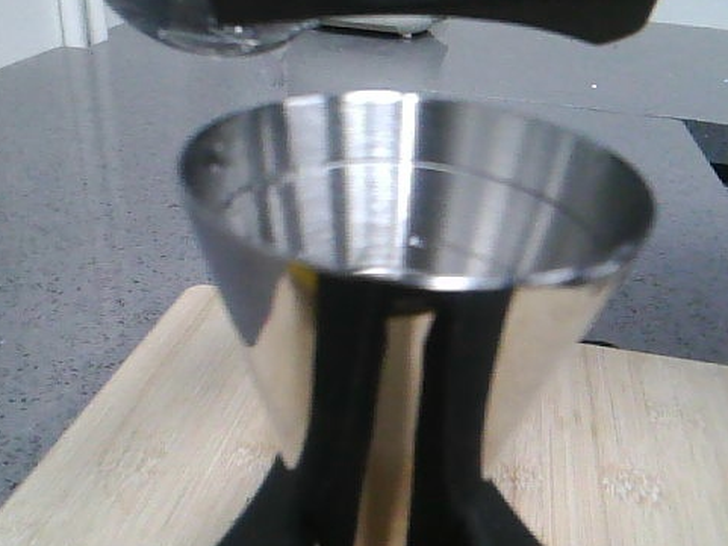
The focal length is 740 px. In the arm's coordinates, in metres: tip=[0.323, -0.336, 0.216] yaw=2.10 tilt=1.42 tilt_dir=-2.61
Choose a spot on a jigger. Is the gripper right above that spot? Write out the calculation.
Jigger: at (410, 248)
Going straight down, the gripper lands at: (376, 502)
Gap right in the picture ≈ 0.003 m
Gap up in the picture ≈ -0.001 m
Picture right, in the arm's axes = (cos(yaw), sin(yaw)) = (cos(2.10), sin(2.10)) = (-0.505, 0.863)
Picture up, in the arm's axes = (-sin(yaw), cos(yaw)) = (-0.863, -0.505)
Move = gap right · picture right + gap up · picture up = 0.003 · (-0.505, 0.863) + (-0.001) · (-0.863, -0.505) = (-0.001, 0.003) m
New position = tip + move = (0.323, -0.336) + (-0.001, 0.003) = (0.322, -0.333) m
Distance to move = √((-0.001)² + 0.003²) = 0.003 m
Lined up (within 0.02 m)? 0.003 < 0.02, so yes
